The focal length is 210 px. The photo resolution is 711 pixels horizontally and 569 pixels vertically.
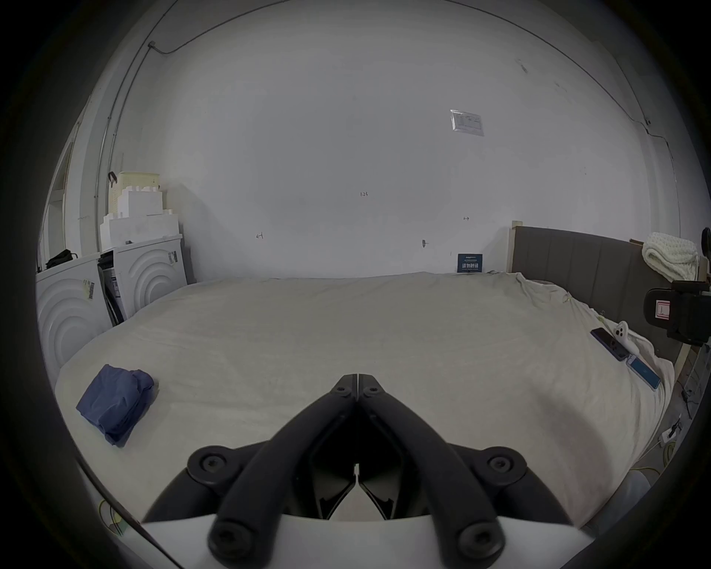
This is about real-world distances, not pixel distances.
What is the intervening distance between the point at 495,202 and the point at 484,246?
29.2cm

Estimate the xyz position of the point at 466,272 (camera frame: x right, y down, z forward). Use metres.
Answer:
(0.684, -0.082, 1.188)

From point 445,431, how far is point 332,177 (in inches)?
47.15

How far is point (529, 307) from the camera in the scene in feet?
1.935

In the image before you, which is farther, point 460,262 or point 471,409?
point 460,262

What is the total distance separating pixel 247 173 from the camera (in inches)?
42.14

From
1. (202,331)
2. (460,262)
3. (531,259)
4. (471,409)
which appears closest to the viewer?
(471,409)

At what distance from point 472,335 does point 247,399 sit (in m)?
0.541

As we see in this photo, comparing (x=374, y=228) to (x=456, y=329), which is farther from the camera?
(x=374, y=228)

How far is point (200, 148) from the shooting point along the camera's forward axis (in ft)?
3.308

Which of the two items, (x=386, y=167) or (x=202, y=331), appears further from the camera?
(x=386, y=167)

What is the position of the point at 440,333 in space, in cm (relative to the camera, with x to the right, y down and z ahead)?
(22.4, 12.7, 51.7)

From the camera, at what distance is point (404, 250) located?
46.22 inches

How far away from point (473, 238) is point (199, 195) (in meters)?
1.834

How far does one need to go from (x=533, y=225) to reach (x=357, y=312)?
1380 mm

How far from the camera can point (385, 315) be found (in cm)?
63.9

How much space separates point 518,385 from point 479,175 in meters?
1.202

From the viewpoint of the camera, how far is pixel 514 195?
102.9cm

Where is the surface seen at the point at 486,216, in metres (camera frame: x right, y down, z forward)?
(0.803, -0.423, 1.087)

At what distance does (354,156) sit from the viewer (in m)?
1.035

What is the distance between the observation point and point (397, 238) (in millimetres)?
1157

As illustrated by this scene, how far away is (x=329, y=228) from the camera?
3.794ft

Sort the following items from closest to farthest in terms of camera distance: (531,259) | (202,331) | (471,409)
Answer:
1. (471,409)
2. (202,331)
3. (531,259)
